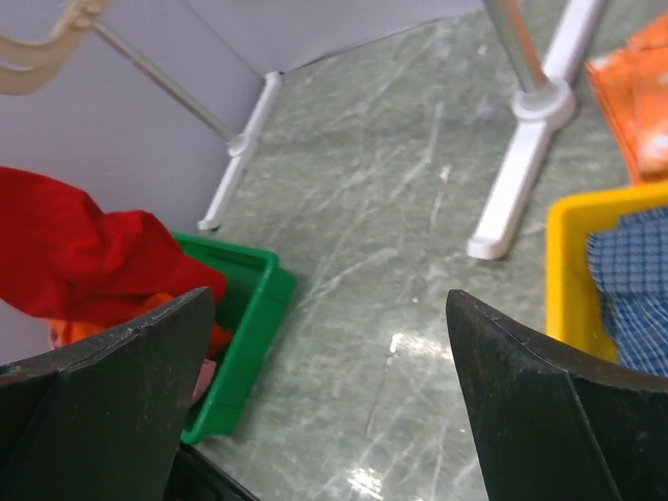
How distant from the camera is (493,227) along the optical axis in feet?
1.316

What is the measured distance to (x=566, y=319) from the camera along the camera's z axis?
29.3 cm

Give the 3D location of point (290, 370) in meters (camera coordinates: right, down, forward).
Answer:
(-0.063, 0.150, 0.506)

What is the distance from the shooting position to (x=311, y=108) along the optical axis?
2.468 feet

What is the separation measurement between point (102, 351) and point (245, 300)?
0.538 meters

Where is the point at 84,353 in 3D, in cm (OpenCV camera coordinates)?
(-5.5, 2.2, 8.7)

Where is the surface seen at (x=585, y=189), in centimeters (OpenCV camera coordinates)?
(22.9, -5.5, 38.3)

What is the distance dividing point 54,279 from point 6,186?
96 mm

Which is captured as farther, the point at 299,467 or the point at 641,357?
the point at 299,467

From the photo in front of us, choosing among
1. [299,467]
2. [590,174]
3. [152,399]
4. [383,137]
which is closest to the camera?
[152,399]

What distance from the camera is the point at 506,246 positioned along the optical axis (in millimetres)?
396

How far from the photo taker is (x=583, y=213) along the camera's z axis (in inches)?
12.56

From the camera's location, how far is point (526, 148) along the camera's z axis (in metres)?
0.417

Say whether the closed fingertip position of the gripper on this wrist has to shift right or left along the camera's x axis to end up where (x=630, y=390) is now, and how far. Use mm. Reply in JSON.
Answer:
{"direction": "right", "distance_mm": 47}

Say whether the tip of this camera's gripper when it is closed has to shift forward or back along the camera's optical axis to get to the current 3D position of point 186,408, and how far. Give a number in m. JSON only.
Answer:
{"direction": "back", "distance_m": 0.023}

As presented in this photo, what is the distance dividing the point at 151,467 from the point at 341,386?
36.4cm

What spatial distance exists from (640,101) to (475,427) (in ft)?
1.260

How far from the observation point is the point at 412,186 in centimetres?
51.7

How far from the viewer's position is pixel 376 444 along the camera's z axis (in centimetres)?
39.7

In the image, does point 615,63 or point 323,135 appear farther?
point 323,135

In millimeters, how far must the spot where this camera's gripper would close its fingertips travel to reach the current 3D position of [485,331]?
59

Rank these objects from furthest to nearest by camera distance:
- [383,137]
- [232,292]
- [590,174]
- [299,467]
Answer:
[232,292] > [383,137] > [299,467] > [590,174]

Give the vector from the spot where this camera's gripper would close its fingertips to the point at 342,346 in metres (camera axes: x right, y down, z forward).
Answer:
(0.007, 0.094, 0.325)

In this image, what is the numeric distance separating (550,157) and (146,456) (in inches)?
17.23

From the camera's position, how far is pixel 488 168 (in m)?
0.459

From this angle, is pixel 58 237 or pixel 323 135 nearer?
pixel 58 237

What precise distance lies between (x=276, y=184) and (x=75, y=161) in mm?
343
